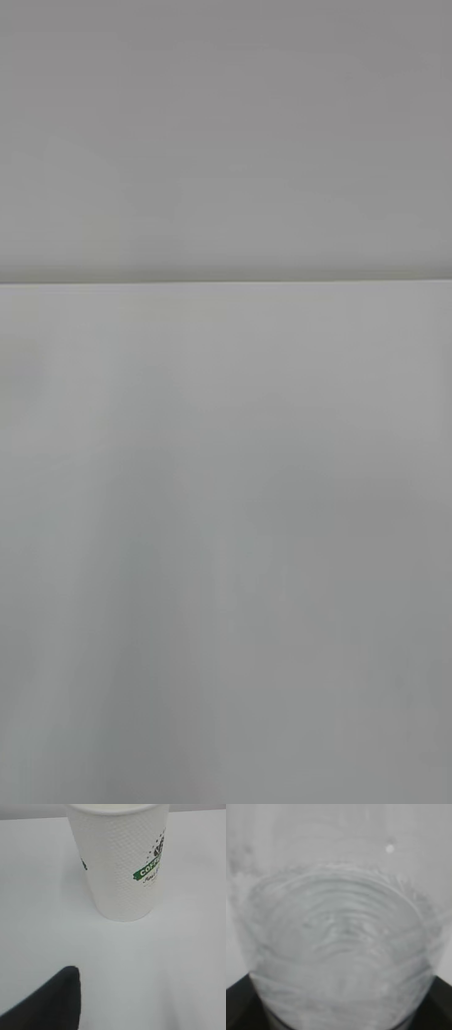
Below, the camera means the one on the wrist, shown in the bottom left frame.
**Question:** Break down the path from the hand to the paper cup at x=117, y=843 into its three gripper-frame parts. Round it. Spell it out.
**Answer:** left three centimetres, up four centimetres, forward eleven centimetres

